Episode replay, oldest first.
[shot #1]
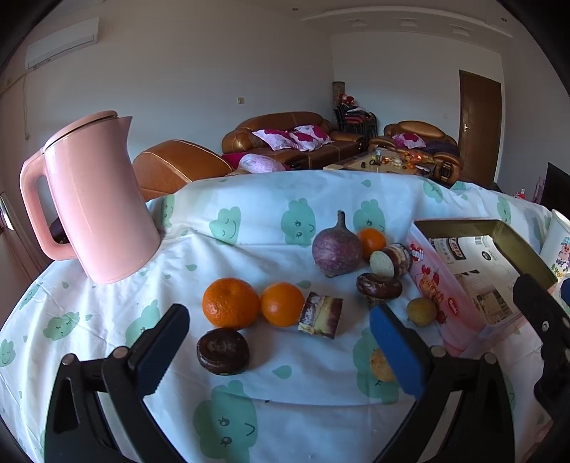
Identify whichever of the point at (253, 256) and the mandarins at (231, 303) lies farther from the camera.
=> the point at (253, 256)
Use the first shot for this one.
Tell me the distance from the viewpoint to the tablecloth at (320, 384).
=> 127 mm
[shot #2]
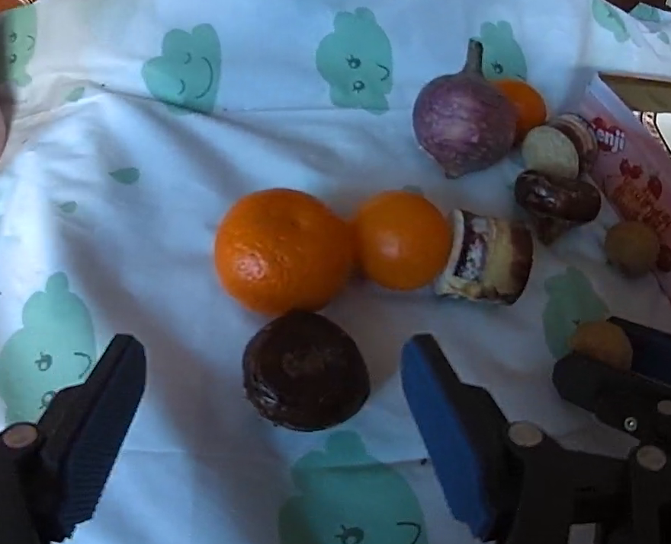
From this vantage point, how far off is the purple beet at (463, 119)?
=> 194 mm
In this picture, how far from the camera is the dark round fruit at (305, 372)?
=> 133 mm
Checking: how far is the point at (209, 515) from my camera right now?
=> 120 mm
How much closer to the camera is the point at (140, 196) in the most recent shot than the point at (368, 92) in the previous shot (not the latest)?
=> 3082 mm
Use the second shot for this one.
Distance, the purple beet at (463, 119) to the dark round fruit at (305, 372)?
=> 131 mm
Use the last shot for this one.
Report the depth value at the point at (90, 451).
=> 76 mm
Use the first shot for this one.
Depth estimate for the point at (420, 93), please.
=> 2630 mm
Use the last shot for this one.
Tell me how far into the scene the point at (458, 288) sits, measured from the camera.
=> 169 mm
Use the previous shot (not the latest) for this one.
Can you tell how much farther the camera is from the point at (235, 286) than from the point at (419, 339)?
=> 102 mm
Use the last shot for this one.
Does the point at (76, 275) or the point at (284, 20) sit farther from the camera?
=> the point at (284, 20)
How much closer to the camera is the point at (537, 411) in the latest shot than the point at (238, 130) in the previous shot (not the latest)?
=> 2190 mm
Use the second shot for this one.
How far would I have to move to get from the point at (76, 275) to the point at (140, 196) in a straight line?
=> 47 mm
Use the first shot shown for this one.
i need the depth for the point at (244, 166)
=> 1275 mm
